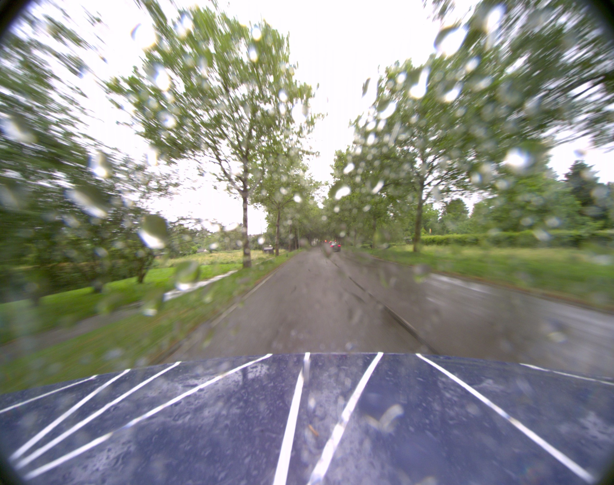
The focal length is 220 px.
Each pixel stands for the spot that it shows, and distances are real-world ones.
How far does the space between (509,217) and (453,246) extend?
8.64 metres

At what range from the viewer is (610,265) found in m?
13.9

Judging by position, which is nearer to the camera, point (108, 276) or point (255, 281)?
point (255, 281)

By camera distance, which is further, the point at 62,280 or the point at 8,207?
the point at 62,280

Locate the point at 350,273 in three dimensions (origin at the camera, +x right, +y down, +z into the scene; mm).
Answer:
(2276, 1526, 11697)

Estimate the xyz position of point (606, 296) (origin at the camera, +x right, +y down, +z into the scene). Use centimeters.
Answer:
(709, 122, 512)

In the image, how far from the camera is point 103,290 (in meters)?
15.0

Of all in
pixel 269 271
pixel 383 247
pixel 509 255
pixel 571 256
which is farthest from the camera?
pixel 383 247

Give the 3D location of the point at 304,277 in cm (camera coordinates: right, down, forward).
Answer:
(-20, 160, 1054)

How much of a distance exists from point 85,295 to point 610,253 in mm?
37433

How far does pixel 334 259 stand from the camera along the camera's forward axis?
2101cm

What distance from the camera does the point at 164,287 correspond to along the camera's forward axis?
54.7ft

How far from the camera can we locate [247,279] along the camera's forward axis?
9.76 meters

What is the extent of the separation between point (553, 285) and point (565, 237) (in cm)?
2205

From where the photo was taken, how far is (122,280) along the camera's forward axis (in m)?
22.7

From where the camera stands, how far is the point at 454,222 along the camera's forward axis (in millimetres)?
79023

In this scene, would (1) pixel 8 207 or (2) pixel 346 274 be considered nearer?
(1) pixel 8 207

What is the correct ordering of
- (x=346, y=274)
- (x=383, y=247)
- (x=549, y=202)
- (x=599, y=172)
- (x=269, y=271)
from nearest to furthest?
(x=346, y=274)
(x=269, y=271)
(x=549, y=202)
(x=599, y=172)
(x=383, y=247)

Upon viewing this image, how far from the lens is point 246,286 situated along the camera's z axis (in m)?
8.04

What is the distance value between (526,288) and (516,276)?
1044 millimetres

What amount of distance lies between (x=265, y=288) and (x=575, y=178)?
5799 cm

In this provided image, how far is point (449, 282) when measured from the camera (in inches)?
324

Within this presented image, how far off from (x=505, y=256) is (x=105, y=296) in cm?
3226
